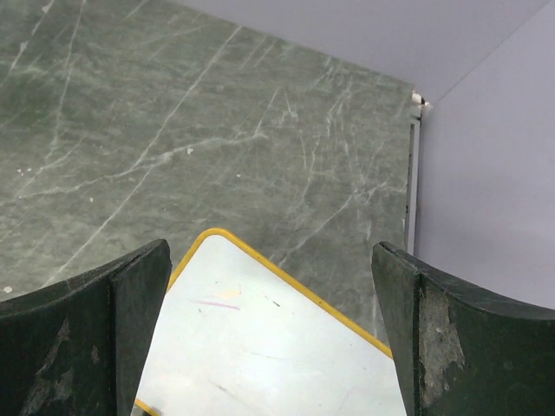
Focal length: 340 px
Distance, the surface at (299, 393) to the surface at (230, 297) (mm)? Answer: 118 mm
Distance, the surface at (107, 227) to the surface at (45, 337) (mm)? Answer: 395 mm
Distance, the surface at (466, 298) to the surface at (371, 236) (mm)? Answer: 433 mm
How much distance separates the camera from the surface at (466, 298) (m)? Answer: 0.08 m
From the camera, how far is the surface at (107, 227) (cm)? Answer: 42 cm
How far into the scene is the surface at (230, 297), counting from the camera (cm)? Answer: 32 cm
